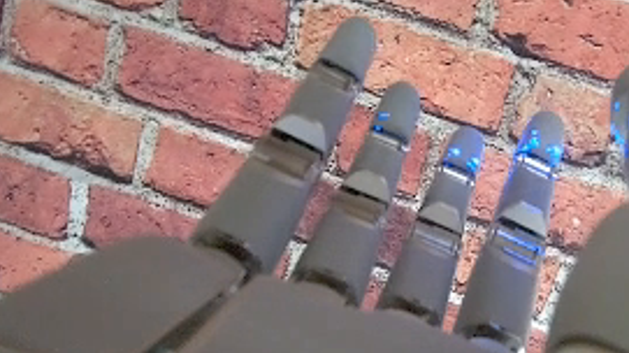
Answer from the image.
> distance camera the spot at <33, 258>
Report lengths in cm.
56.3
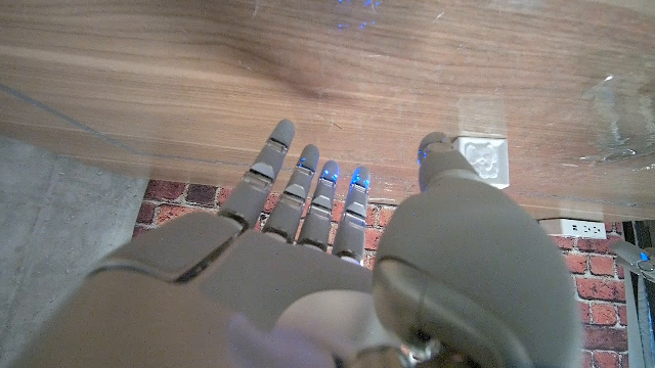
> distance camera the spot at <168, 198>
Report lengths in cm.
65.7
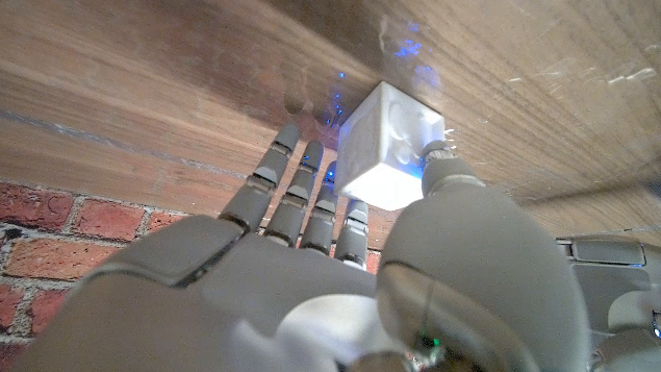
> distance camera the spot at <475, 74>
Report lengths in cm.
12.8
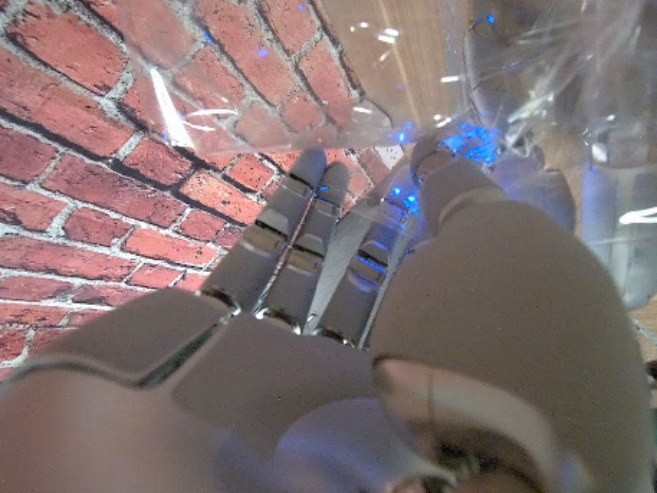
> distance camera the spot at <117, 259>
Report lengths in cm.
58.2
